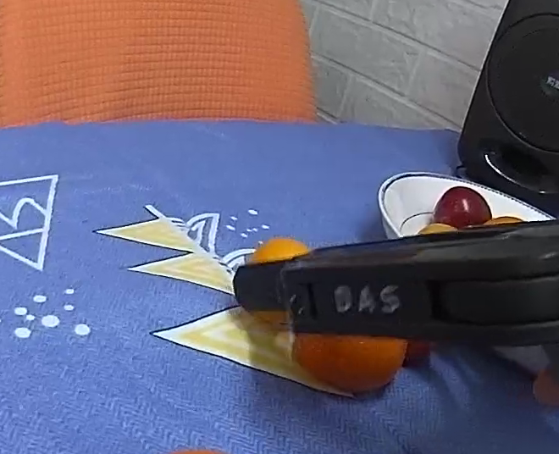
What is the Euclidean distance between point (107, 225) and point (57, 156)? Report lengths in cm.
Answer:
roughly 8.7 cm
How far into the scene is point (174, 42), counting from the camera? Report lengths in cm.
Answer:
roughly 58.2 cm
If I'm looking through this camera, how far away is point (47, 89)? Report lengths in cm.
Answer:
roughly 49.5 cm
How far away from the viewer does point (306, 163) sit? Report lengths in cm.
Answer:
roughly 45.7 cm
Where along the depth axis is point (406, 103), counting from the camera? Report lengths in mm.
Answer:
roughly 805 mm
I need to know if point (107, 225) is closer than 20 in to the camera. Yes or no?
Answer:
yes
